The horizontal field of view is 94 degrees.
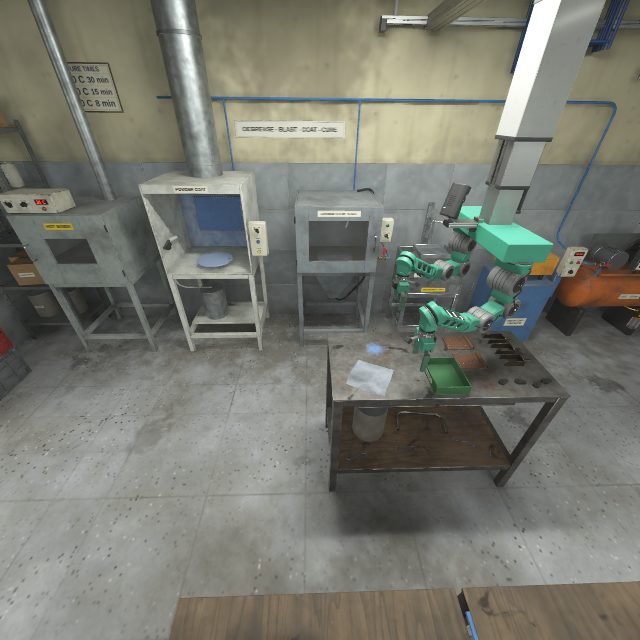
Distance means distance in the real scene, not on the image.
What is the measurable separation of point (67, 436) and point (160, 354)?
922 millimetres

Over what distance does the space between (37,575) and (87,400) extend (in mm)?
1189

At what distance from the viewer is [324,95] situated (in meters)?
2.300

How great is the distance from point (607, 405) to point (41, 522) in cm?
397.9

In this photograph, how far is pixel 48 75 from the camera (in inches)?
86.04

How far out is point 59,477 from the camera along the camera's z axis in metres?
1.877

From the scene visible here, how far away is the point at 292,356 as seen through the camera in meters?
2.831

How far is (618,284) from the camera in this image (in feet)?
9.151

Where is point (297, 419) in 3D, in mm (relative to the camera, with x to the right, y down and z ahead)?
(-171, 756, 2248)

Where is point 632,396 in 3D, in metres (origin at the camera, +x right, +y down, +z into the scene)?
(2.601, 0.637, 2.462)

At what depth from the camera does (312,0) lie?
200.5 centimetres

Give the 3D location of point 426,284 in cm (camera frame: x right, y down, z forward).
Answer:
(96.0, -32.0, 266.6)

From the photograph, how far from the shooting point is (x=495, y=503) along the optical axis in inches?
69.82

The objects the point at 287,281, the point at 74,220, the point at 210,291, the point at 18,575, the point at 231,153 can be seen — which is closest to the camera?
the point at 18,575

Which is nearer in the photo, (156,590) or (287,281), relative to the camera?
(156,590)

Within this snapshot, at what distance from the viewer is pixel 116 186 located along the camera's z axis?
102.57 inches

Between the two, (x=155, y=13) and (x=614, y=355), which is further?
(x=614, y=355)

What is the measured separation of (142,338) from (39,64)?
2.156m

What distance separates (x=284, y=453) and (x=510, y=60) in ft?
10.864

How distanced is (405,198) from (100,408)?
312.5 centimetres

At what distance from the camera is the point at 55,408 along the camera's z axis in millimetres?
2312

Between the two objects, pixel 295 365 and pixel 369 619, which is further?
pixel 295 365

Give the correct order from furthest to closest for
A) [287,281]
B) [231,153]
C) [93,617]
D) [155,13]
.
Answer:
[287,281]
[231,153]
[155,13]
[93,617]
